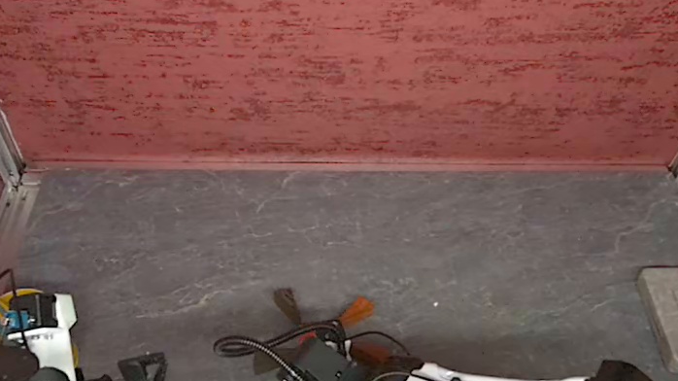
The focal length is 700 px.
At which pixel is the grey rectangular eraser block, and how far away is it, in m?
(667, 291), 1.037 m
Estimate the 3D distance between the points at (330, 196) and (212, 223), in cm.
20.5
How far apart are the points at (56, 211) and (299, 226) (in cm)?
40.9
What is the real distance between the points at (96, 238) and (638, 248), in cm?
87.7
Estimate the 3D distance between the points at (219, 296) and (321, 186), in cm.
28.0
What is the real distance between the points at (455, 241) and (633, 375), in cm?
62.3
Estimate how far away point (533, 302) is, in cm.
107.0
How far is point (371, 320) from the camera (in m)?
1.046
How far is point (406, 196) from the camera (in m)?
1.200
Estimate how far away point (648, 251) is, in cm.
112.9
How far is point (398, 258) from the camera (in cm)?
111.1
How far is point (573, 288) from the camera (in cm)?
109.0
